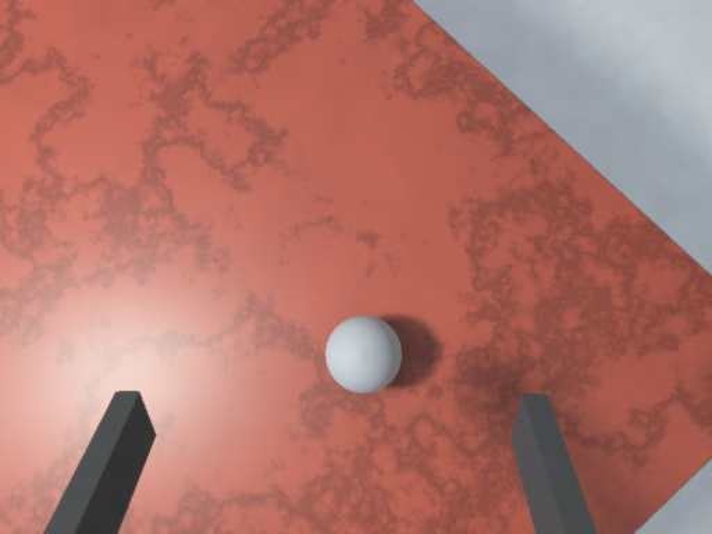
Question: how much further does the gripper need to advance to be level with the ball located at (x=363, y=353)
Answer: approximately 8.3 cm

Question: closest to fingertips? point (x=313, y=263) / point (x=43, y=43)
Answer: point (x=313, y=263)

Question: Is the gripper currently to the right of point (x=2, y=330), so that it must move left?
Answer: yes

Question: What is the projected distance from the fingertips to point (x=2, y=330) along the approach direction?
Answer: approximately 13.1 cm

